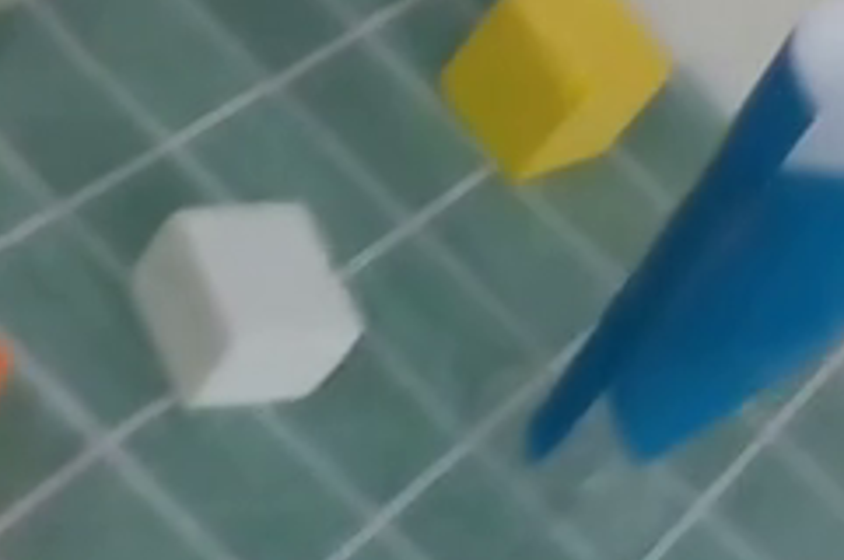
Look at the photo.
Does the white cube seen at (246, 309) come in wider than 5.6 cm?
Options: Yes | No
No

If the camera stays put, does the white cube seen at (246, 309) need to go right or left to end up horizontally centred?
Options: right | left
right

